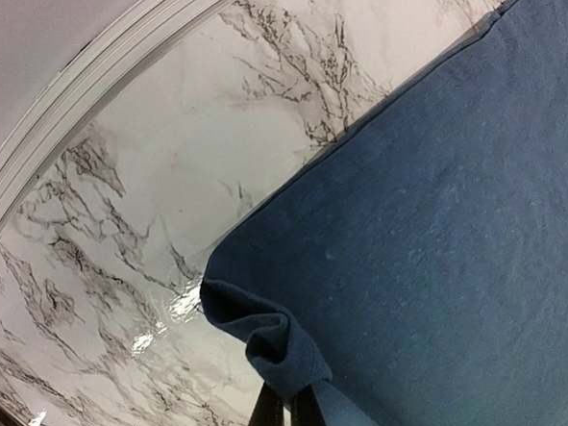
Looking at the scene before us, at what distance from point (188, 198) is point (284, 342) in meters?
0.099

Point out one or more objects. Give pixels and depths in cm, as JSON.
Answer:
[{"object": "counter", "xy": [144, 195], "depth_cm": 16.4}, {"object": "dark denim-blue garment", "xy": [432, 224], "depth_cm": 19.1}]

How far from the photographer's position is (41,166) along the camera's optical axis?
15.1 cm

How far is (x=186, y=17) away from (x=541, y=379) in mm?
473

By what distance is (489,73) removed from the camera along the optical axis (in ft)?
0.587

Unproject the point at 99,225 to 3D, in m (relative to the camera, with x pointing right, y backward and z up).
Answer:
(-0.104, -0.163, -0.007)

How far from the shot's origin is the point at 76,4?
0.131 m

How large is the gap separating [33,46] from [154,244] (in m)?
0.140

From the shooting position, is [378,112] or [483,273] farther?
[483,273]

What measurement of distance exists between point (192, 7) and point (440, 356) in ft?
0.951

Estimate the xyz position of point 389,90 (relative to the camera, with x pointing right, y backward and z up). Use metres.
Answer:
(0.061, -0.172, 0.071)

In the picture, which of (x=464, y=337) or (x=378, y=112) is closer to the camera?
(x=378, y=112)

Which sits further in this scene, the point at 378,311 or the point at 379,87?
the point at 378,311

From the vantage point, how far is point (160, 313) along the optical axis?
17.8cm

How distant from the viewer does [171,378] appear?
0.187m

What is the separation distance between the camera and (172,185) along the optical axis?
0.165 meters

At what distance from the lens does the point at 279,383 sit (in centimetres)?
8.3

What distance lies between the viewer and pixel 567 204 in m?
0.213
